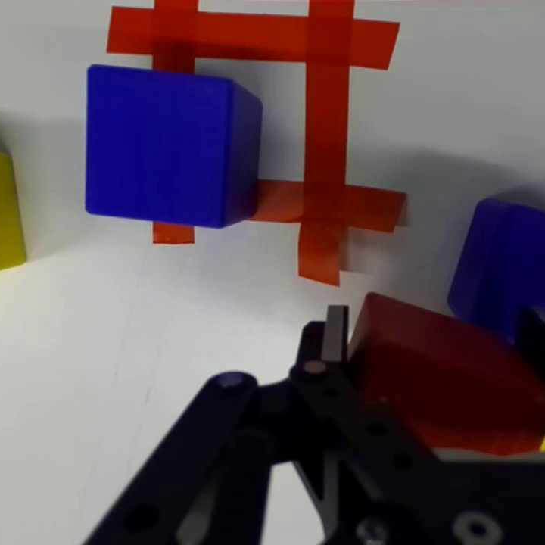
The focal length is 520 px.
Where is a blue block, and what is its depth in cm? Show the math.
Location: (174, 122)
Edges: (165, 222), (177, 73)
Span in the image = sqrt((177 - 165)**2 + (222 - 73)**2) = 149 px
Real span ~ 4.9 cm
Distance from the camera = focal length * real span / span in the image = 520 * 4.9 / 149 = 17.1 cm
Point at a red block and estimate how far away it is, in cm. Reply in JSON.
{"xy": [456, 381], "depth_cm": 13.4}
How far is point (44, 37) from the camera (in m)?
0.22
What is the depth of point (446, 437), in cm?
13.7
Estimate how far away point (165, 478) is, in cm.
8.7
